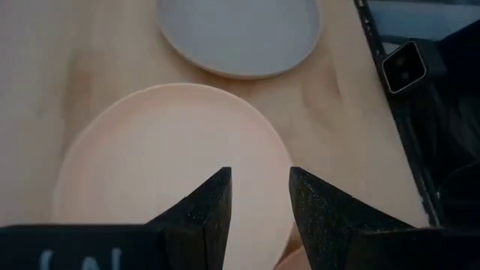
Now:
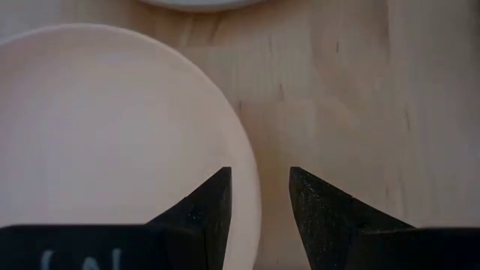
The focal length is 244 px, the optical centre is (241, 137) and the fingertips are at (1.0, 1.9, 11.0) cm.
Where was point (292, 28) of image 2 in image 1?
[291, 90]
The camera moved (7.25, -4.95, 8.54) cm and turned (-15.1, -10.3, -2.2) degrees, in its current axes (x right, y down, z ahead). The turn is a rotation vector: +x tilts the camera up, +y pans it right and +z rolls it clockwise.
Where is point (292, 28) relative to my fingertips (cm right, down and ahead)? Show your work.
In image 1: (291, 90)
Lens distortion: small
With the camera's turn undone = (291, 90) rotated by (15.1, 10.3, 2.2) degrees = (350, 16)
Shift in x = 350 - 292 = 58 px
Pixels from centre = 350 - 241 = 109 px
Depth = (focal length · move right - pixels from centre · move ahead) / shift = (244 · 7.25 - 109 · 8.54) / 58 = (1769 - 930.86) / 58 = 838.14 / 58 = 14.5 cm
Right of the camera = (x - centre x) · depth / focal length = (292 - 241) · 14.5 / 244 = 3.0 cm
Down from the camera = (y - centre y) · depth / focal length = (28 - 137) · 14.5 / 244 = -6.5 cm
Offset = (right, down, depth) - fingertips = (3.0, -6.5, 14.5) - (1.0, 1.9, 11.0) = (2.0, -8.4, 3.5) cm
Is that point where the fingertips would close? no
